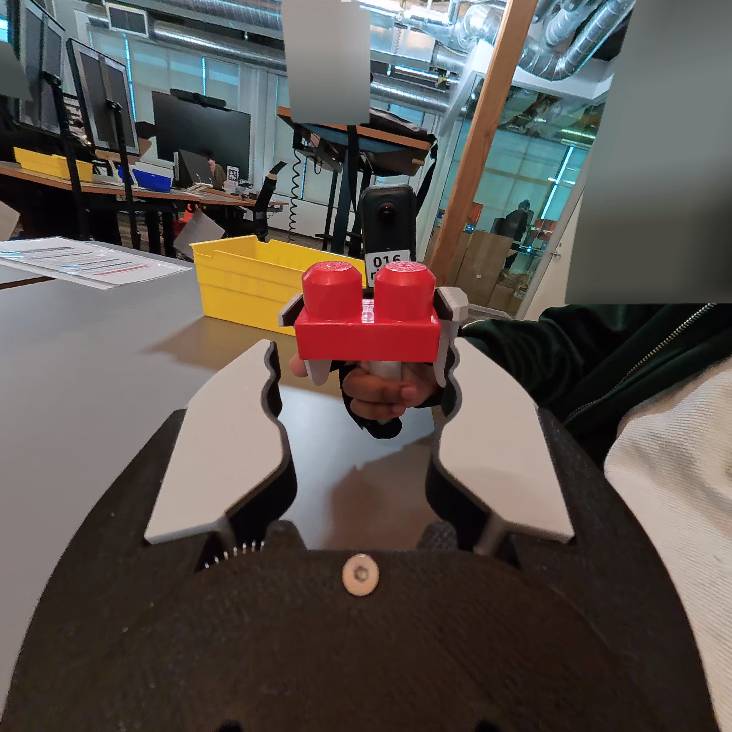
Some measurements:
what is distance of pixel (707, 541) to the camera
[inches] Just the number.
7.1
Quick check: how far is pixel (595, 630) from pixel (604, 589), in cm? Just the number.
0.7
